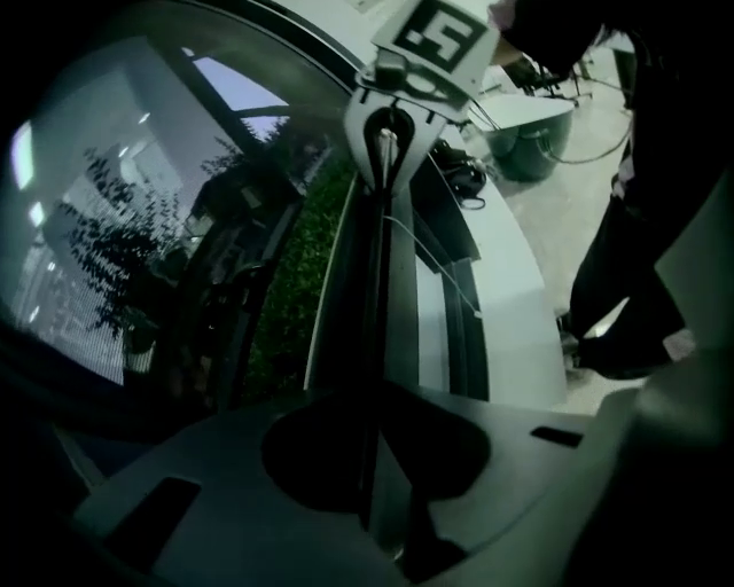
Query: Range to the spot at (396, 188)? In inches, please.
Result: approximately 6.8 in
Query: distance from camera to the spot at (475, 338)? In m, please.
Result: approximately 0.634 m
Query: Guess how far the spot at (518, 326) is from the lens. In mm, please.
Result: approximately 565 mm
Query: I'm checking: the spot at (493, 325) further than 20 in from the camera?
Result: yes
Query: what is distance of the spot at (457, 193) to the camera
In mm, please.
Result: approximately 845 mm
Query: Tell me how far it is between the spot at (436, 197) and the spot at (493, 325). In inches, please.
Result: approximately 21.4 in
